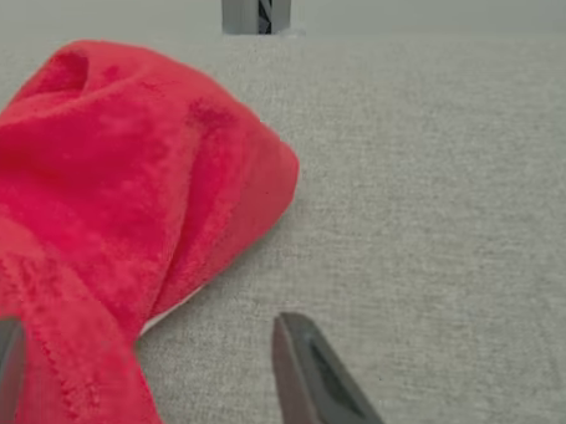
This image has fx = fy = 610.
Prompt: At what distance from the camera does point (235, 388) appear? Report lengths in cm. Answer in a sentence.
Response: The range from the camera to point (235, 388) is 15.2 centimetres.

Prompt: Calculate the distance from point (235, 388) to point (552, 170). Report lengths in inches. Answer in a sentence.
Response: The distance of point (235, 388) from point (552, 170) is about 5.5 inches.

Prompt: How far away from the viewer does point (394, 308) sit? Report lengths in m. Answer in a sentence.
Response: Looking through the camera, point (394, 308) is about 0.177 metres away.

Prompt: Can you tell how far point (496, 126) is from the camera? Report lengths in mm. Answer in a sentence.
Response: Point (496, 126) lies at roughly 255 millimetres from the camera.

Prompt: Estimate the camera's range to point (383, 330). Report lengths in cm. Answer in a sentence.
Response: Point (383, 330) has a depth from the camera of 17.1 centimetres.

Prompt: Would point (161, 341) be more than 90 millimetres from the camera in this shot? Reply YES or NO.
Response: YES

